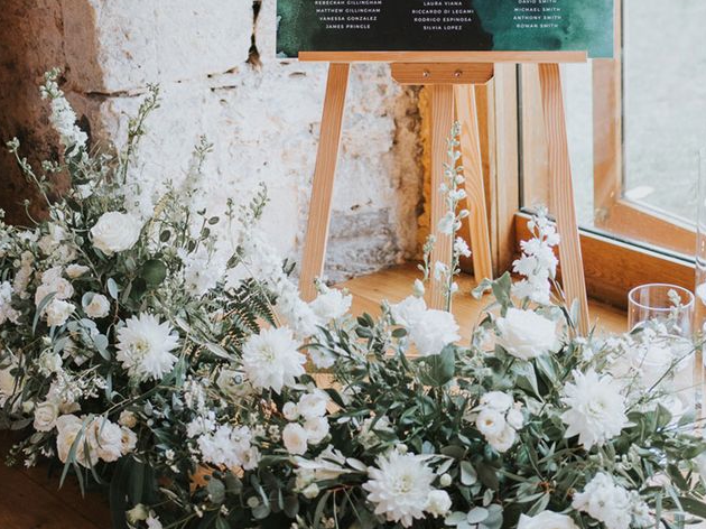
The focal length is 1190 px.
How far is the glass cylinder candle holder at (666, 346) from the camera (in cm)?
225.0
